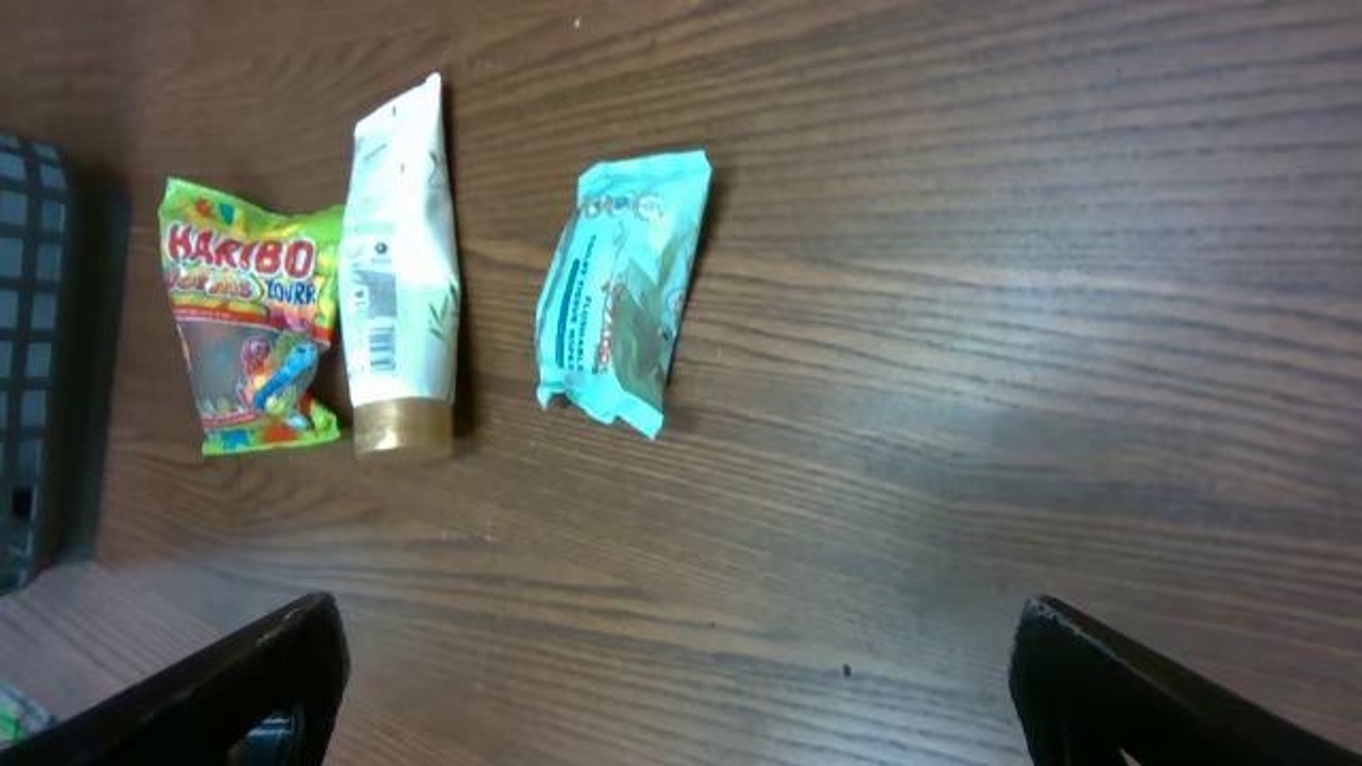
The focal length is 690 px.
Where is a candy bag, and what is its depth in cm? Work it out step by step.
Pixel: (247, 258)
Endpoints: (251, 205), (251, 450)
Size in pixels = 450 - 205 = 245 px
True size ~ 16.1 cm
Distance = focal length * true size / size in pixels = 690 * 16.1 / 245 = 45.3 cm
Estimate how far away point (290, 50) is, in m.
0.462
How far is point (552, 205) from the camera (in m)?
0.363
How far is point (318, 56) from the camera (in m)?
0.450
